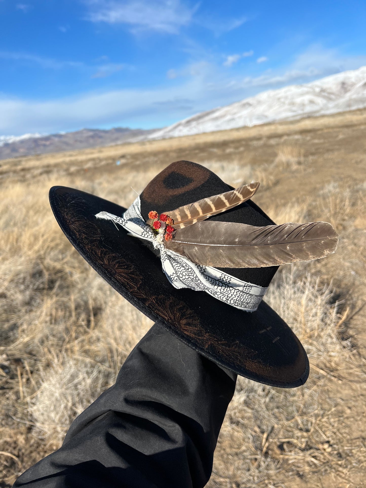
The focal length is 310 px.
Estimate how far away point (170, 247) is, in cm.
37.1
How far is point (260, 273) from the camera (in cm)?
38.0
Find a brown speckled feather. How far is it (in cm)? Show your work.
Location: (253, 244)
Opposite edges: (164, 244), (337, 241)
Size in the image = sqrt((337 - 164)^2 + (244 - 241)^2) = 173 px
Actual size ≈ 19.1 cm
Depth = focal length * actual size / size in the image = 310 * 19.1 / 173 = 34.2 cm
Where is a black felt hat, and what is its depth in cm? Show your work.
Location: (186, 307)
Opposite edges: (55, 186), (303, 381)
Size in the image = sqrt((303 - 55)^2 + (381 - 186)^2) = 315 px
Actual size ≈ 37.8 cm
Depth = focal length * actual size / size in the image = 310 * 37.8 / 315 = 37.2 cm
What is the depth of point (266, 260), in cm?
33.5
